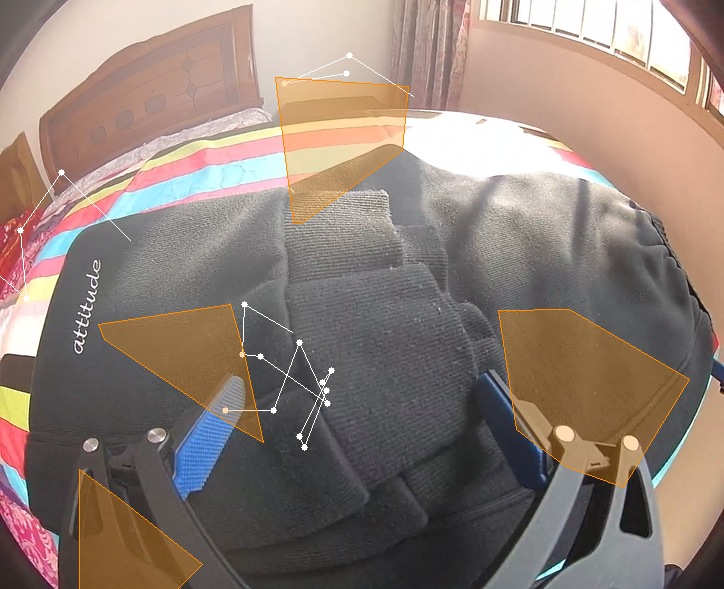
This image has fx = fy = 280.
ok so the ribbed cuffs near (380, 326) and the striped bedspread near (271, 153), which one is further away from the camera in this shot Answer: the striped bedspread
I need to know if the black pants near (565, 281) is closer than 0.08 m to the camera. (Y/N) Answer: N
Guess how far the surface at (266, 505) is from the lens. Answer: 0.070 m
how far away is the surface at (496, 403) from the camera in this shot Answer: 0.081 m
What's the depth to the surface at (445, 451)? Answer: 0.085 m
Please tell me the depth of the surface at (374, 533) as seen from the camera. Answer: 0.069 m
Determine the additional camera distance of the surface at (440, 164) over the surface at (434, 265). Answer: 0.136 m
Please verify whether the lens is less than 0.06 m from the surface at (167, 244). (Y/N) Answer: N
